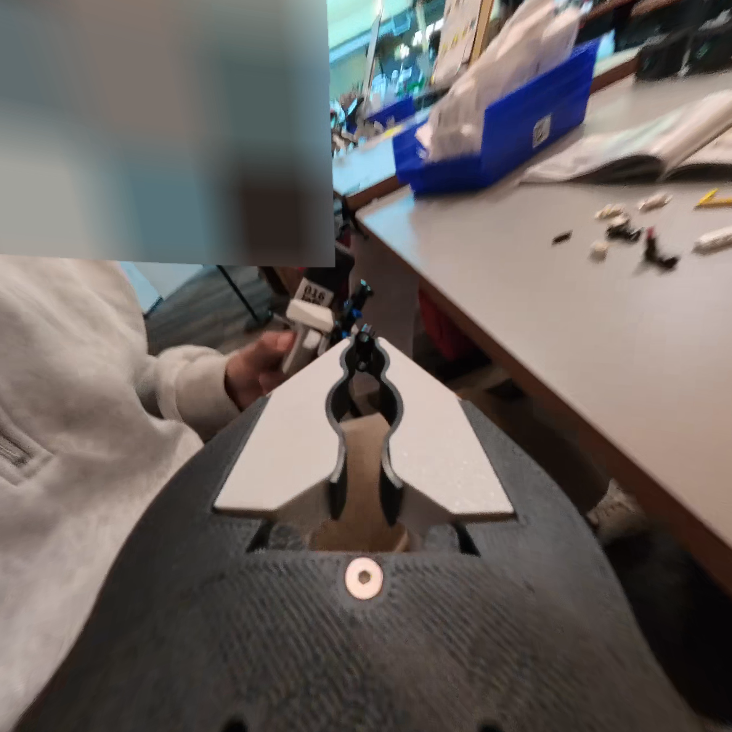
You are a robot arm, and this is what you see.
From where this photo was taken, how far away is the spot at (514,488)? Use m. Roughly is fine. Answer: 0.07
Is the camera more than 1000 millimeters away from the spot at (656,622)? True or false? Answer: false
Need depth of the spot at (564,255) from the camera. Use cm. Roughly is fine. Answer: 29
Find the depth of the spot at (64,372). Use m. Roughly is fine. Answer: 0.18
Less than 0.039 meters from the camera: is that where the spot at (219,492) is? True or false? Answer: false
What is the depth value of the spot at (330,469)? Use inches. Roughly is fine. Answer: 3
